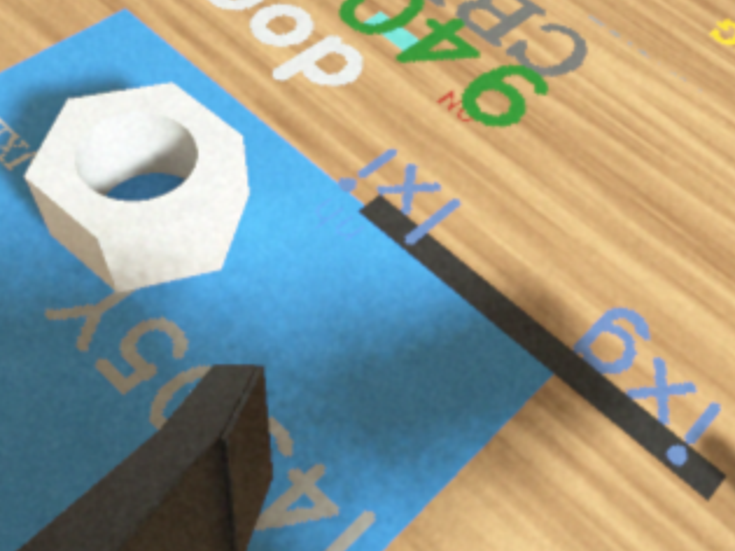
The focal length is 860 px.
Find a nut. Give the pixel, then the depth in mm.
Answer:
[131, 150], 204 mm

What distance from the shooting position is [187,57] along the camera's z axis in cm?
23.4

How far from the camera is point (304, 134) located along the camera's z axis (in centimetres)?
22.2

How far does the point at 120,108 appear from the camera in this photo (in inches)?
7.69

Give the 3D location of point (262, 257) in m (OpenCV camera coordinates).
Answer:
(-0.024, -0.004, 0.200)

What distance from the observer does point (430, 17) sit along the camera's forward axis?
0.249 meters

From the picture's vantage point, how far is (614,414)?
0.596 feet

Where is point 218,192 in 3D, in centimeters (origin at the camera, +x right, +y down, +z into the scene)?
(-3.1, -1.7, 18.4)

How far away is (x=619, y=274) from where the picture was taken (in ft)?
0.664

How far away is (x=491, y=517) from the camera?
0.168 m

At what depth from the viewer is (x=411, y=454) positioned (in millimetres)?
175
